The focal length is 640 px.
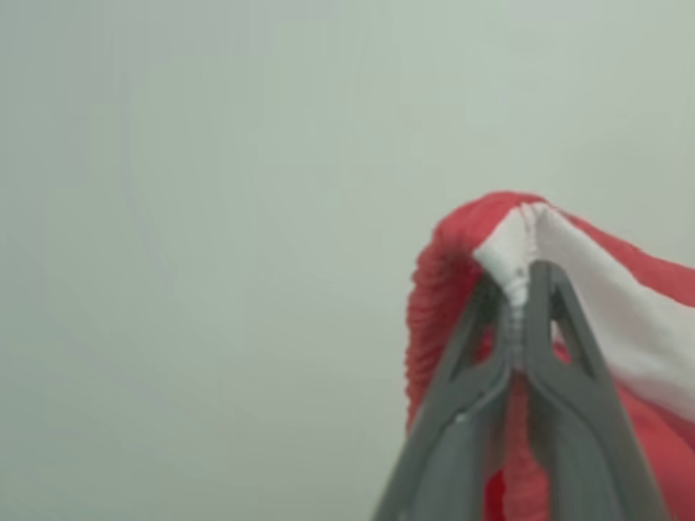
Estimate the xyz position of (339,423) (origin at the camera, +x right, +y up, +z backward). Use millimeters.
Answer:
(-5, -167, -664)

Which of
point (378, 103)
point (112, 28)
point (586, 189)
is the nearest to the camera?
point (112, 28)

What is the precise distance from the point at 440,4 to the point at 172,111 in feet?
0.856

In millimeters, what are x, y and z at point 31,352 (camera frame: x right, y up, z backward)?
(-225, -68, -527)

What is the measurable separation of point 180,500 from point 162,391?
105 millimetres

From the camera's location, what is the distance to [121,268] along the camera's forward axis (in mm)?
541

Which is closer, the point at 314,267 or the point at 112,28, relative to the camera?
the point at 112,28

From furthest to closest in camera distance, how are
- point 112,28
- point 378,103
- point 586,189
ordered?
point 586,189
point 378,103
point 112,28

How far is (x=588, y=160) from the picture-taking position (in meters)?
0.729

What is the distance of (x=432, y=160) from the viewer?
2.088ft

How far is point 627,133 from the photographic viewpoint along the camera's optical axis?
751 mm

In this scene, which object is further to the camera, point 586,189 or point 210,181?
point 586,189

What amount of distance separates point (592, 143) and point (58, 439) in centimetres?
61.0

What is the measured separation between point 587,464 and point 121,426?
553 millimetres

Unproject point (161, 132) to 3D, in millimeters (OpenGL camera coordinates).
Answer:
(-137, 98, -530)

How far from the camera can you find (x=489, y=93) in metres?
0.648

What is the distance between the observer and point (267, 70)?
553 millimetres

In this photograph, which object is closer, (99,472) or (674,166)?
(99,472)

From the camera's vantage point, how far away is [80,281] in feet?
1.743

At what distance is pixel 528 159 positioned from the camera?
2.258ft

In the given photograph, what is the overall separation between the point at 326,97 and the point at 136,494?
0.375m

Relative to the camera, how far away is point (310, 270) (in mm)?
611

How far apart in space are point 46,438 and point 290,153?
0.957 ft
